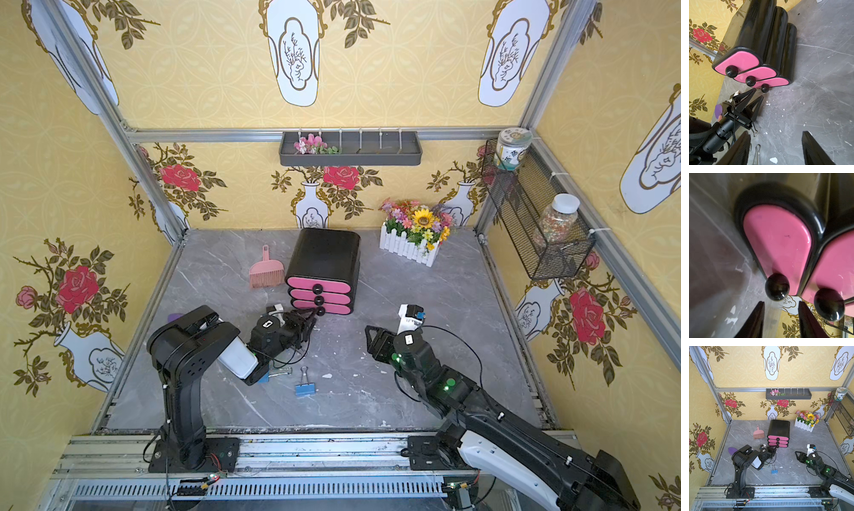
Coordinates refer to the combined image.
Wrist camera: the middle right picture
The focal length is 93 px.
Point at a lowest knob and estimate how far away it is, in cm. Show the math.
Pixel: (776, 287)
Edges: (765, 287), (789, 287)
Size in pixels = 789 - 765 = 24 px
Actual size ≈ 2.9 cm
Distance = focal length · actual size / size in pixels = 93 · 2.9 / 24 = 11.2 cm
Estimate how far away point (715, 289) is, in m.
0.066
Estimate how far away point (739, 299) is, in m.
0.098
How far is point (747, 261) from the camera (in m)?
0.097
